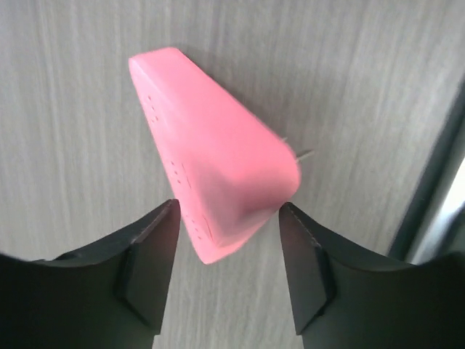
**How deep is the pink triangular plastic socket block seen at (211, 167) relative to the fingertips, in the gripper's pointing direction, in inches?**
0.3 inches

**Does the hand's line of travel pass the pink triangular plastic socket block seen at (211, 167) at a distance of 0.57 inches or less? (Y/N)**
N

